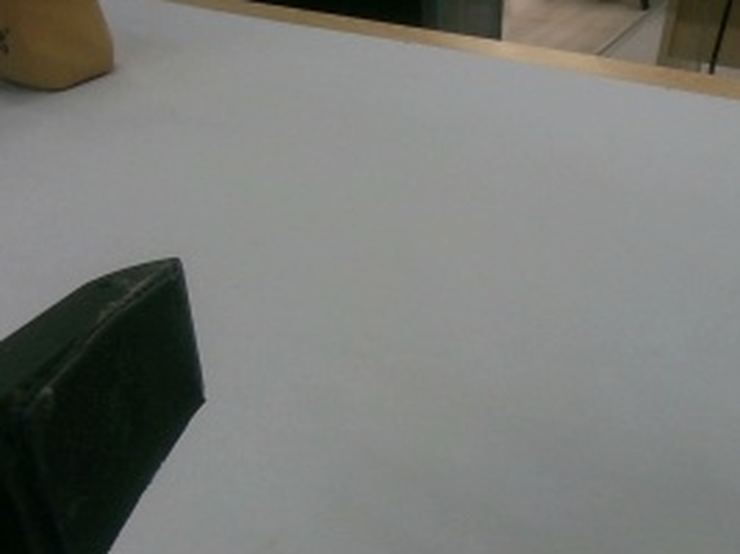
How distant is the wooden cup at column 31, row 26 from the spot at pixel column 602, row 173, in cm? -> Straight line: 35.8 centimetres.
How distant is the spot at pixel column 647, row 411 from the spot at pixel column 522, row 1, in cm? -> Straight line: 350.0 centimetres.
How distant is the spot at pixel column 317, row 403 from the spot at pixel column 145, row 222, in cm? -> Straight line: 14.3 centimetres.
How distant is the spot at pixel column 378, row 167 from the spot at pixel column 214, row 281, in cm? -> Straight line: 10.9 centimetres.
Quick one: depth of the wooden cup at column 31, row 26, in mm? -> I'd say 407 millimetres.
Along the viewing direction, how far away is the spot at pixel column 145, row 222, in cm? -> The depth is 29.1 centimetres.
